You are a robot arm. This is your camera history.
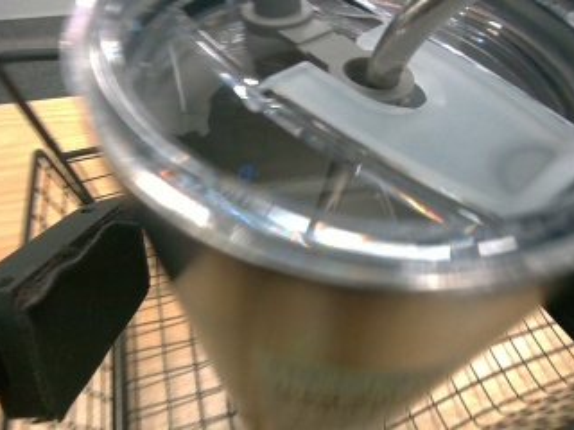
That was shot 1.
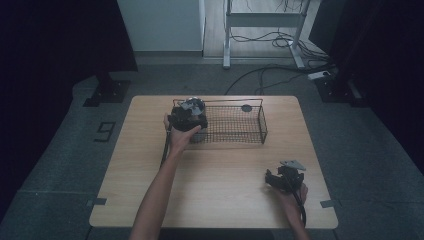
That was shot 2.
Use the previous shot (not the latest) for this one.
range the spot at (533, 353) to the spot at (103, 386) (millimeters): 208
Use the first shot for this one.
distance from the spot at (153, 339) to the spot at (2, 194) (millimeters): 145
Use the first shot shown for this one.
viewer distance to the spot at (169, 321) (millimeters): 201
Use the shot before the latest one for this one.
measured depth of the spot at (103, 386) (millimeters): 185
